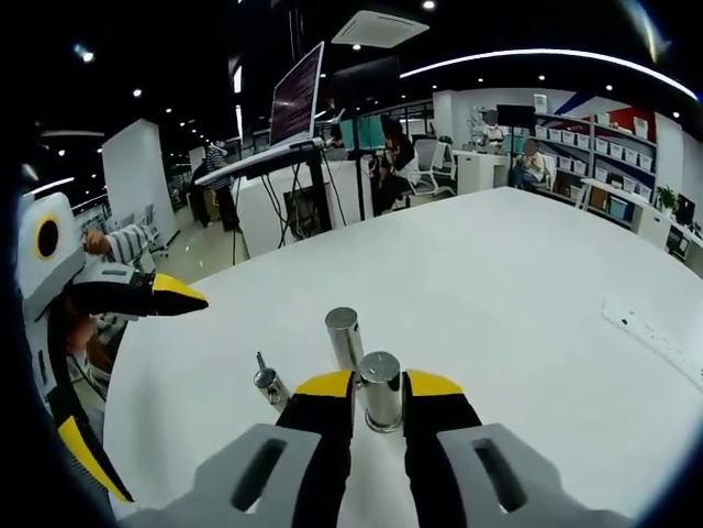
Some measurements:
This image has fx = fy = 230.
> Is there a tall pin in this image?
Yes
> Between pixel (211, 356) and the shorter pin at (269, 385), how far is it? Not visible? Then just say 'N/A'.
14.2 centimeters
